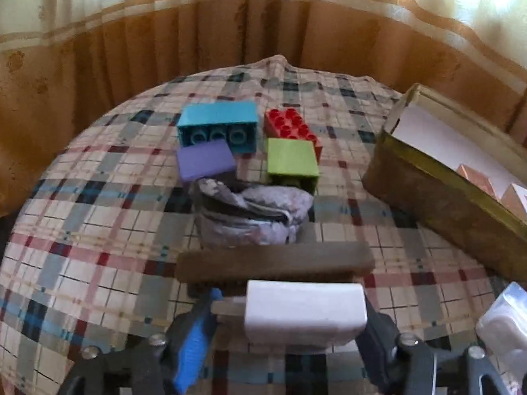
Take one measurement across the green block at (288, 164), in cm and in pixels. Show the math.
Actual span ≈ 3.1 cm
Endpoints: (267, 163), (318, 167)
Span in pixels = √((318 − 267)² + (167 − 163)²) = 51 px
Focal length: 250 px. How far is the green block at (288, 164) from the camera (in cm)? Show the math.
Depth = focal length × actual span / span in pixels = 250 × 3.1 / 51 = 15.2 cm
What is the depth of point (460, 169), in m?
0.19
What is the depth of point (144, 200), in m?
0.16
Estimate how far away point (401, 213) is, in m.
0.18
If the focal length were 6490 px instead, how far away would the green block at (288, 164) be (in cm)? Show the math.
Depth = focal length × actual span / span in pixels = 6490 × 3.1 / 51 = 394.5 cm
